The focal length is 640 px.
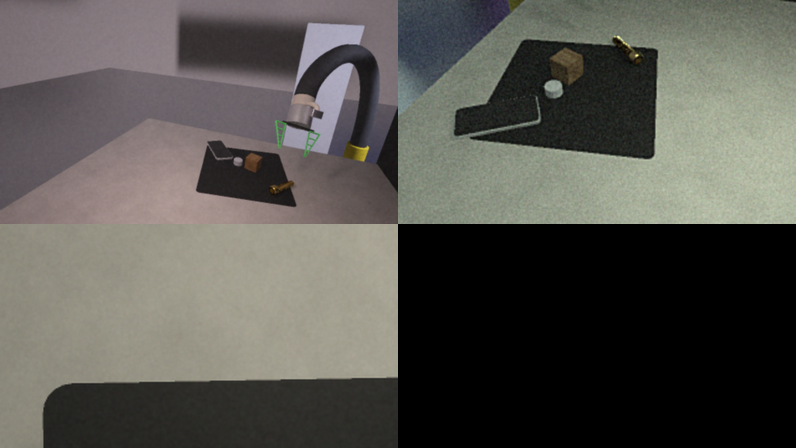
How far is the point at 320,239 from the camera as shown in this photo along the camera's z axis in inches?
13.06

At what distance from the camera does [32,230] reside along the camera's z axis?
29.4 cm

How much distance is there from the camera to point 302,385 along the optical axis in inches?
12.09

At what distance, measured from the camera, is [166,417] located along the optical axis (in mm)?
286

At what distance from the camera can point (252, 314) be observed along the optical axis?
1.020 feet

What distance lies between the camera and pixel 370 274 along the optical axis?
333 mm

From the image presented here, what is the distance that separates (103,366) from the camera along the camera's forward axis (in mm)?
285
